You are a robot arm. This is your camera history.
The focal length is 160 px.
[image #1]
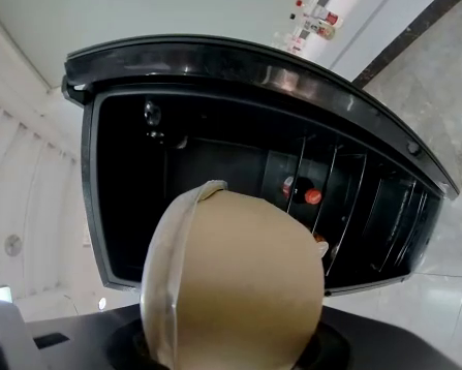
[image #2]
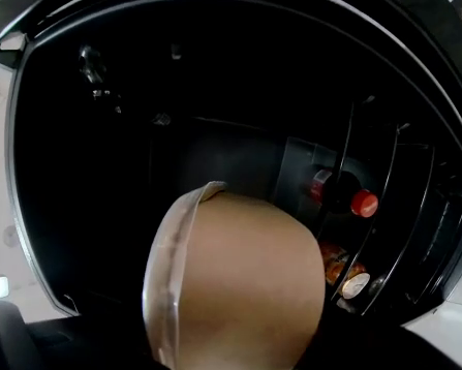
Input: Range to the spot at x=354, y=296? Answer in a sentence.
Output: The spot at x=354, y=296 is at a depth of 19.3 cm.
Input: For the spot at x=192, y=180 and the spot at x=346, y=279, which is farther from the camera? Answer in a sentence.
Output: In terms of distance to the camera, between the spot at x=192, y=180 and the spot at x=346, y=279 the larger belongs to the spot at x=192, y=180.
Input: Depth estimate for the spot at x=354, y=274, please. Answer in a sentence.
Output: Looking through the camera, the spot at x=354, y=274 is about 19.4 cm away.
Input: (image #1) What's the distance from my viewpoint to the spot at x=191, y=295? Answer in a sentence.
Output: From where the picture was taken, the spot at x=191, y=295 is about 5.2 cm away.
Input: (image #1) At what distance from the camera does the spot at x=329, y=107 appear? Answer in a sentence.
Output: Relative to the camera, the spot at x=329, y=107 sits at a depth of 19.4 cm.
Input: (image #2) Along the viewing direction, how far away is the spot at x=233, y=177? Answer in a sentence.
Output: Looking through the camera, the spot at x=233, y=177 is about 42.2 cm away.
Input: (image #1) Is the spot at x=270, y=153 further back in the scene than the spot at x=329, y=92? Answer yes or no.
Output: Yes
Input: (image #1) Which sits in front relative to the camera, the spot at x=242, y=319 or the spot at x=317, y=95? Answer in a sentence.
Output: Comparing how far the spot at x=242, y=319 and the spot at x=317, y=95 are from the camera, the nearer is the spot at x=242, y=319.
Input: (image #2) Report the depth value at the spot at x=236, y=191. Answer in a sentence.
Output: The estimated depth of the spot at x=236, y=191 from the camera is 42.8 cm.
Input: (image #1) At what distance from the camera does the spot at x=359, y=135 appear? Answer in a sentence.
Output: Measured from the camera, the spot at x=359, y=135 is 23.8 cm away.
